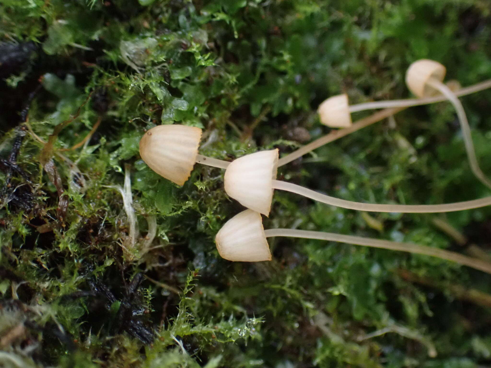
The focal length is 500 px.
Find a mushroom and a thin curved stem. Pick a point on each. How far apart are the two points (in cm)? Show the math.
Mushroom: pixel (174, 151), depth ≈ 6.0 cm
Thin curved stem: pixel (339, 134), depth ≈ 7.7 cm
Difference in the image plane ≈ 2.3 cm
Depth difference = 7.7 - 6.0 = 1.7 cm
Distance = √(difference in the image plane² + depth difference²) = √(2.3² + 1.7²) = 2.9 cm
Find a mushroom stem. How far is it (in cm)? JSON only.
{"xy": [211, 162], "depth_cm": 6.4}
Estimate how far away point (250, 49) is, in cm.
7.5
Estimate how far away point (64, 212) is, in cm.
6.2
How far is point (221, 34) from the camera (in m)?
0.073
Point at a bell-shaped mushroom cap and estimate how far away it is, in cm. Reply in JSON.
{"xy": [253, 180], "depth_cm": 6.1}
